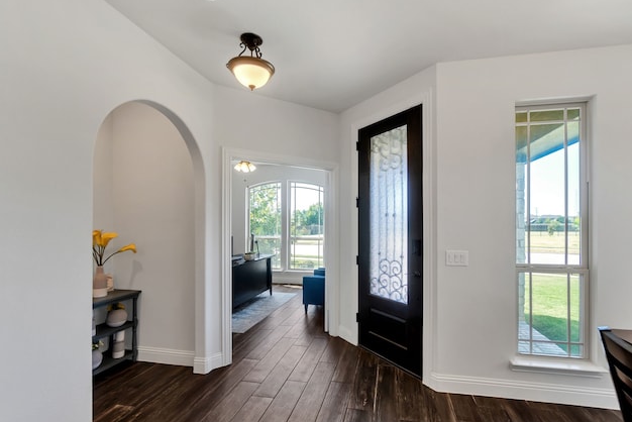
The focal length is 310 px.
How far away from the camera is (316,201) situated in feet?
23.3

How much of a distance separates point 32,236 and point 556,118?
3.64m

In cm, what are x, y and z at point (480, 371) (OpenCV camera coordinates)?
(134, 130, 250)

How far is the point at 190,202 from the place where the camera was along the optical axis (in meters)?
2.95

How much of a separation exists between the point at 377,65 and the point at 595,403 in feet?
10.4

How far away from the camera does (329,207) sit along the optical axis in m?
3.86

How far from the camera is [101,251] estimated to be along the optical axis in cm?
280

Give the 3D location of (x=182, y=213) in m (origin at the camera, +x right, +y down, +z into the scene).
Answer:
(-1.30, 0.02, 2.97)

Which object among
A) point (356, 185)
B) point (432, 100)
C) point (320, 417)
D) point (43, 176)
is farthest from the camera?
point (356, 185)

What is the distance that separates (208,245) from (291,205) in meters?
4.36

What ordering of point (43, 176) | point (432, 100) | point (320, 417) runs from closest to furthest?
point (43, 176) < point (320, 417) < point (432, 100)

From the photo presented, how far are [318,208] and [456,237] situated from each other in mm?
4681

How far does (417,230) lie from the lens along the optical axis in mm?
2804

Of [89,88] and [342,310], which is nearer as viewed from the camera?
[89,88]

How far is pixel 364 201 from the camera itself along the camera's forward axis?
346cm

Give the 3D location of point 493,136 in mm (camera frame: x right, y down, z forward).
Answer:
(1448, -606, 2510)

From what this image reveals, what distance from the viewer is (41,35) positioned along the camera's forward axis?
4.88 feet

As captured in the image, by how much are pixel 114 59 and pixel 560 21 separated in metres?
2.92

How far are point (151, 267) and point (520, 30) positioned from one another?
12.0 feet

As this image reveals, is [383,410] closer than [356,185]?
Yes

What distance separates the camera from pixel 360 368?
9.65 ft

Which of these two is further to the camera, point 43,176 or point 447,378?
point 447,378

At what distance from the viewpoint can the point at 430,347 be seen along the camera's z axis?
8.61ft
